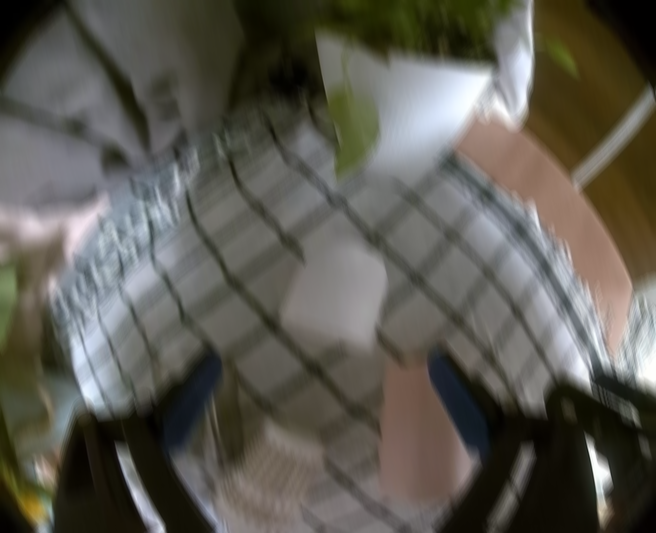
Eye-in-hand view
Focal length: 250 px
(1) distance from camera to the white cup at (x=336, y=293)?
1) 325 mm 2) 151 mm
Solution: 2
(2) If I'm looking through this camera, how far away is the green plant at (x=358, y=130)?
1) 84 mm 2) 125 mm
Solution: 2
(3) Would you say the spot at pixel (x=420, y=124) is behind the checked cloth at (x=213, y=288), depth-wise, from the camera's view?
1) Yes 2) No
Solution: 2
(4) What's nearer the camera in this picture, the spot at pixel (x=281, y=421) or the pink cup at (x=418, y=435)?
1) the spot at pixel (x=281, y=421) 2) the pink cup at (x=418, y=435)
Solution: 2
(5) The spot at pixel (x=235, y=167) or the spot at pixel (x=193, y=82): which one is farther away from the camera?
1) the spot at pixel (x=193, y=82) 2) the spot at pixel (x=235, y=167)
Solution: 2
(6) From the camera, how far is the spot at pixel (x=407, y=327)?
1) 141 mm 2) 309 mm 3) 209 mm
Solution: 3
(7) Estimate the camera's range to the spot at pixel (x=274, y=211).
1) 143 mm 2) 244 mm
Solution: 2
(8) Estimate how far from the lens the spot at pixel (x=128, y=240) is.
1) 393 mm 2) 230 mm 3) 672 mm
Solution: 2
